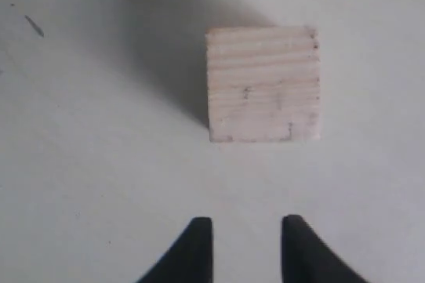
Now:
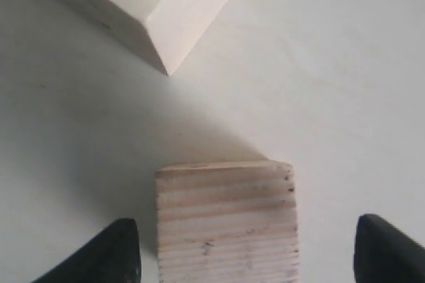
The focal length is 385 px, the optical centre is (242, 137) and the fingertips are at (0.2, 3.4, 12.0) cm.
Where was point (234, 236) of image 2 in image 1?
[268, 84]
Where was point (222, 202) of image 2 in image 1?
[259, 56]
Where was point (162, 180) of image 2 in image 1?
[210, 36]
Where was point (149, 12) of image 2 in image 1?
out of view
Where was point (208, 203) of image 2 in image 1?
[247, 56]
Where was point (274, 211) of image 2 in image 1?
[301, 64]
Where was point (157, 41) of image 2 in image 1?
out of view
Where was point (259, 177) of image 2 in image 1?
[289, 35]
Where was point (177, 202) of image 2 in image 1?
[223, 55]
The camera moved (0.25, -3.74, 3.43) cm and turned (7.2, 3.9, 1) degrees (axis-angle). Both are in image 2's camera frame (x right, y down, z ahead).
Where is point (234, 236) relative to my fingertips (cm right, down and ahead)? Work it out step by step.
In image 1: (268, 84)
Lens distortion: small
Without the rotation = (268, 84) rotated by (-7.2, -3.9, -1) degrees = (241, 133)
Disparity in y = 133 - 236 = -103 px
Pixels from centre = 133 - 137 = -4 px
Depth = (focal length * move down - pixels from centre * move ahead) / disparity = (385 * (-3.74) - (-4) * 3.43) / (-103) = (-1439.9 - (-13.72)) / (-103) = -1426.18 / (-103) = 13.8 cm
Right of the camera = (x - centre x) * depth / focal length = (234 - 242) * 13.8 / 385 = -0.3 cm
Down from the camera = (y - centre y) * depth / focal length = (236 - 137) * 13.8 / 385 = 3.5 cm
From the fingertips = (right, down, depth) - fingertips = (-0.3, 3.5, 13.8) - (0.2, 3.4, 12.0) = (-0.5, 0.1, 1.8) cm
Between the fingers? no
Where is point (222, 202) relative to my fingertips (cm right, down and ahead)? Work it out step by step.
In image 1: (259, 56)
Lens distortion: small
Without the rotation = (259, 56) rotated by (-7.2, -3.9, -1) degrees = (232, 105)
Disparity in y = 105 - 202 = -97 px
Pixels from centre = 105 - 137 = -32 px
Depth = (focal length * move down - pixels from centre * move ahead) / disparity = (385 * (-3.74) - (-32) * 3.43) / (-97) = (-1439.9 - (-109.76)) / (-97) = -1330.14 / (-97) = 13.7 cm
Right of the camera = (x - centre x) * depth / focal length = (222 - 242) * 13.7 / 385 = -0.7 cm
Down from the camera = (y - centre y) * depth / focal length = (202 - 137) * 13.7 / 385 = 2.3 cm
From the fingertips = (right, down, depth) - fingertips = (-0.7, 2.3, 13.7) - (0.2, 3.4, 12.0) = (-0.9, -1.1, 1.7) cm
Between the fingers? no
